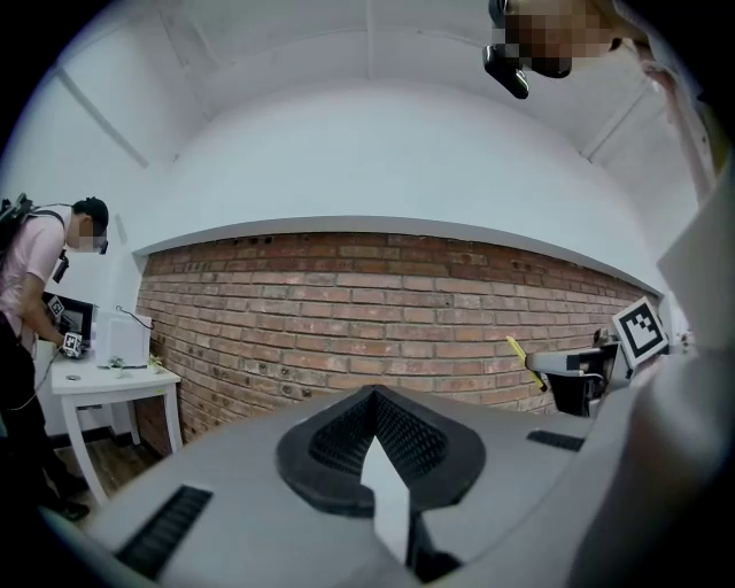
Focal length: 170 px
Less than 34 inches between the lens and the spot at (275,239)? yes
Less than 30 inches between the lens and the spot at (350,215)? yes
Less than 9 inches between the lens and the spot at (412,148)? no
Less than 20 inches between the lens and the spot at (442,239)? no
